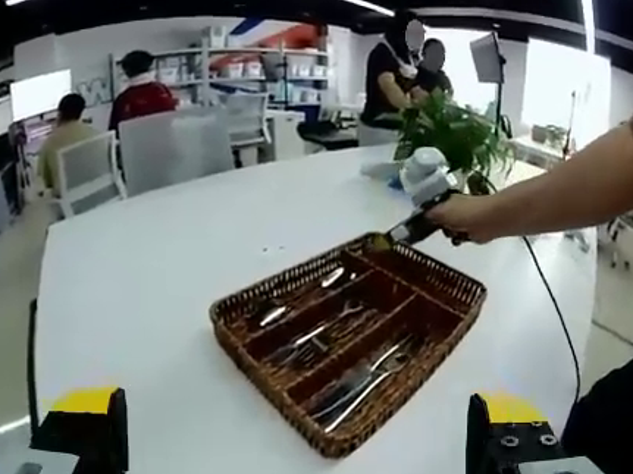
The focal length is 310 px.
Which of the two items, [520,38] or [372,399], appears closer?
[372,399]

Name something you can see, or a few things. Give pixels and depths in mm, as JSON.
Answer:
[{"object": "white table", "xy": [152, 305], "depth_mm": 445}, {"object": "brown wicker cutlery tray", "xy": [240, 313], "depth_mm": 431}, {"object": "potted plant", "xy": [453, 137], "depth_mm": 754}]

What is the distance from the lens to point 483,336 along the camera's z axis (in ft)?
1.340

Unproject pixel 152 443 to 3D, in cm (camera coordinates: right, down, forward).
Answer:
(-17.2, 22.0, 23.9)

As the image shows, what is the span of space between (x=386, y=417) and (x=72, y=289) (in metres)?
0.581

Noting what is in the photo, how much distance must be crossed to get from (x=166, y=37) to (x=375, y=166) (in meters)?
4.318

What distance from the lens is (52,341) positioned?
1.100 ft

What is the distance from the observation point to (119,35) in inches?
120.16

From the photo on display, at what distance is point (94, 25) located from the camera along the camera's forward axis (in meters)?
2.715

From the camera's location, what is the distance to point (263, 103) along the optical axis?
275.8 cm

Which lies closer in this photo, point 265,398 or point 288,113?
point 265,398

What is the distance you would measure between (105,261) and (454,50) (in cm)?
576.6

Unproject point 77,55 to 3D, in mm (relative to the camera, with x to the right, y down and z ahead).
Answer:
(-3324, -2625, 2792)

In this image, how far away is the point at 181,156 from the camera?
3.641ft

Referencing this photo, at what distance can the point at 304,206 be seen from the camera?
817mm

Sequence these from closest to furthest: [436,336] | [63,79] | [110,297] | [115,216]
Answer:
[436,336], [110,297], [115,216], [63,79]

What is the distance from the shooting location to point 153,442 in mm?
241

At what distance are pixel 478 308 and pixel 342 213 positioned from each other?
440 mm
